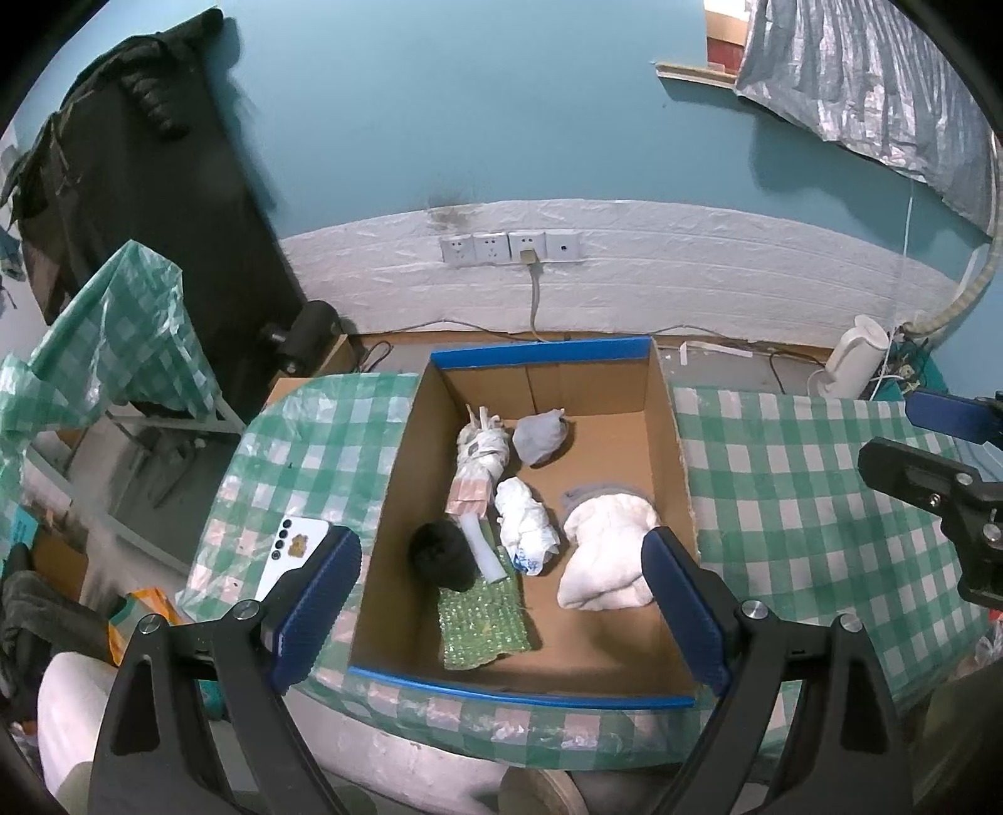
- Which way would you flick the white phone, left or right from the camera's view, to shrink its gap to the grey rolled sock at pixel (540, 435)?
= right
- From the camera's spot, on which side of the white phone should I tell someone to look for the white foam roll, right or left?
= right
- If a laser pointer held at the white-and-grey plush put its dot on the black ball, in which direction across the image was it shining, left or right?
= left
